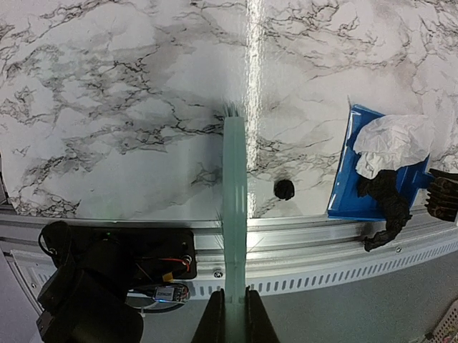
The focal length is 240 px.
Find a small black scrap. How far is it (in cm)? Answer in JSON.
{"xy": [283, 189], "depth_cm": 24.0}
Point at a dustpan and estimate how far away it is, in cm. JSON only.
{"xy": [346, 205], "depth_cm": 26.2}
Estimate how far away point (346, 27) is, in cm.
19.5
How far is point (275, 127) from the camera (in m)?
0.23
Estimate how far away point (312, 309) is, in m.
0.33
